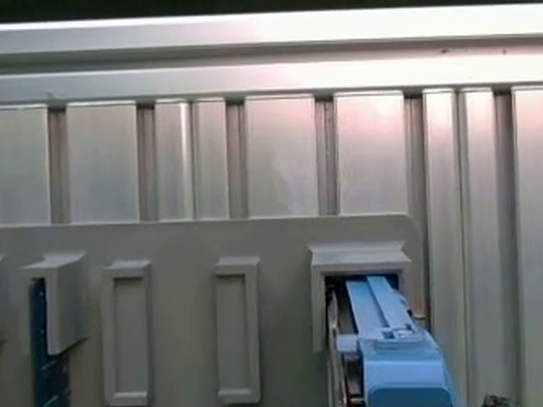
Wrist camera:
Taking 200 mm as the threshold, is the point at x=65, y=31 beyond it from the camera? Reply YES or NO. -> YES
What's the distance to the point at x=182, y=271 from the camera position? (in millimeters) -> approx. 281 mm
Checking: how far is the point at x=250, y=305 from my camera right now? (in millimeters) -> approx. 271 mm
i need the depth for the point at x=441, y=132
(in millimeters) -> approx. 278 mm
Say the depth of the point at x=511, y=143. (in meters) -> approx. 0.277 m
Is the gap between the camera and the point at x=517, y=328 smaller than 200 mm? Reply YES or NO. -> NO
